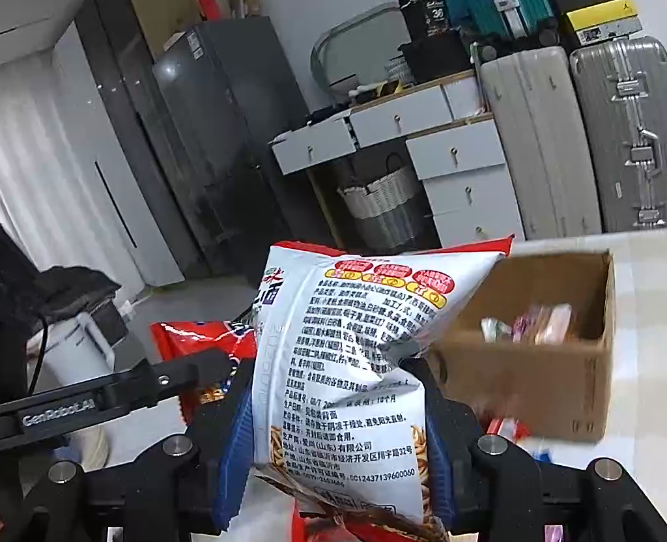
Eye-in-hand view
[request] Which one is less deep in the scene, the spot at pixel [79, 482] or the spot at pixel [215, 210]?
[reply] The spot at pixel [79, 482]
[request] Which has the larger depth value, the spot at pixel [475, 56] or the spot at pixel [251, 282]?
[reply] The spot at pixel [251, 282]
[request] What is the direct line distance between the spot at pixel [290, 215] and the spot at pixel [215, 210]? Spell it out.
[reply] Sixty-two centimetres
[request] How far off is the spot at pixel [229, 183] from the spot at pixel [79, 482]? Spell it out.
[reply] Two hundred forty-three centimetres
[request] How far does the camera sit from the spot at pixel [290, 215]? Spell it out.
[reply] Two hundred twenty-five centimetres
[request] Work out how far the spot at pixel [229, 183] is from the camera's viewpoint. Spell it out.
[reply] Two hundred thirty-five centimetres
